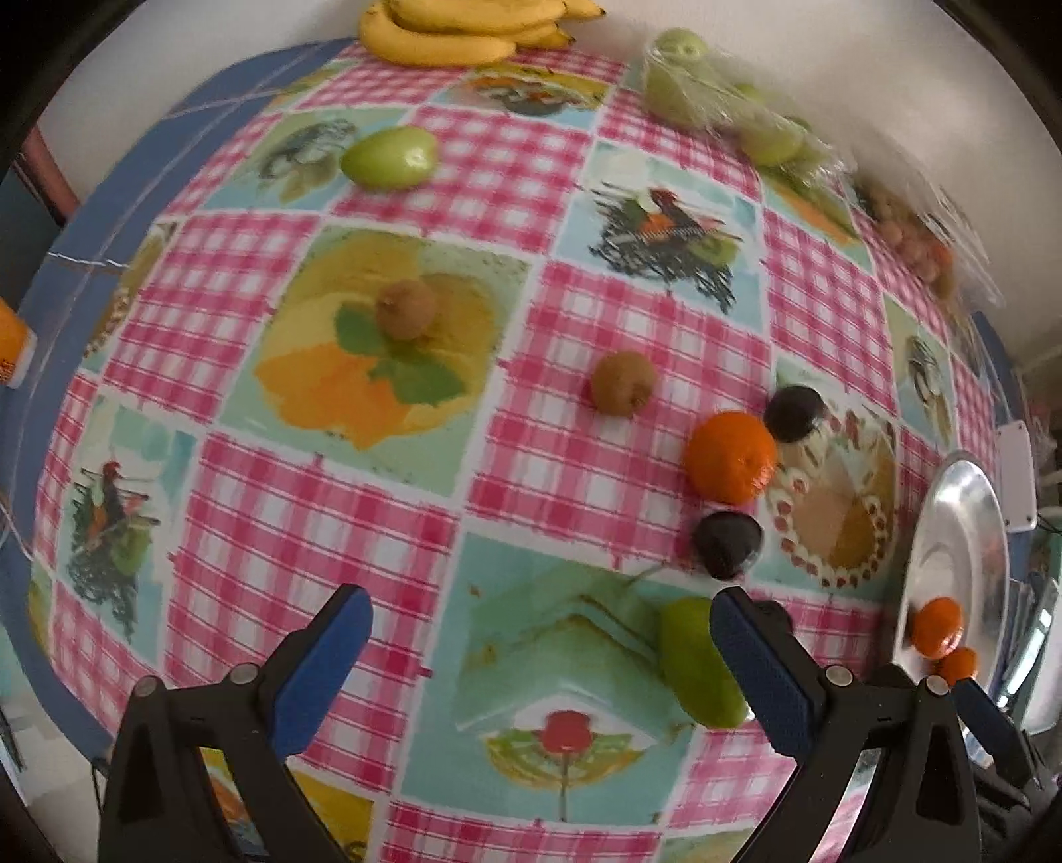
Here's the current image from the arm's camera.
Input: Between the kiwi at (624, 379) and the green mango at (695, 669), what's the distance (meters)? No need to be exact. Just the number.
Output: 0.11
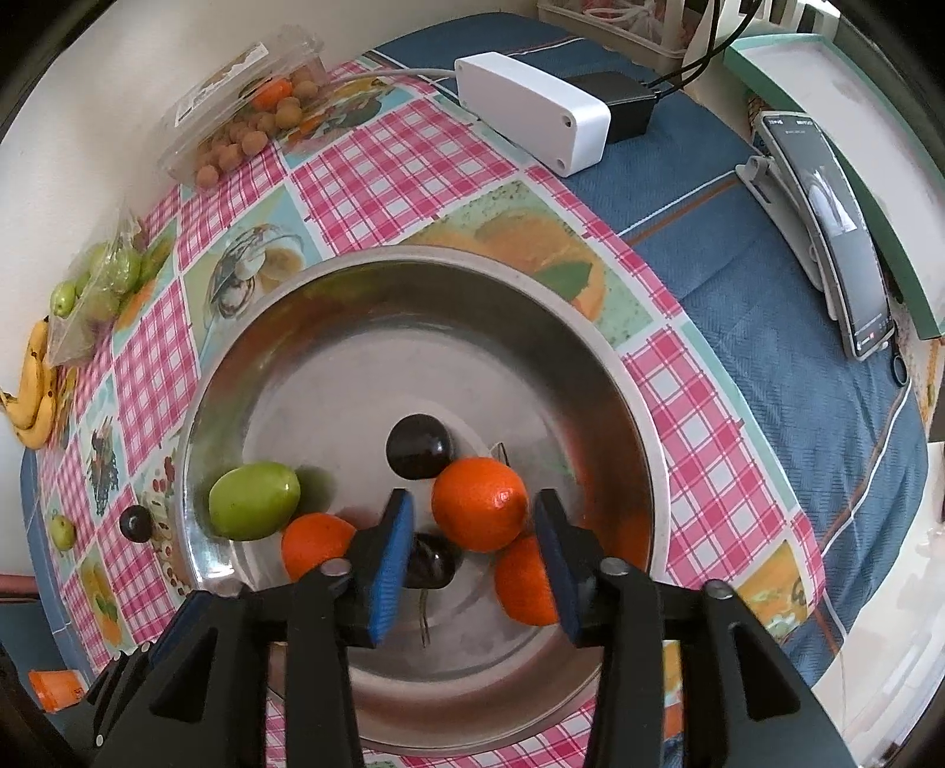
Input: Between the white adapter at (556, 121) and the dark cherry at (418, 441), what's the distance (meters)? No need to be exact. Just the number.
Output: 0.18
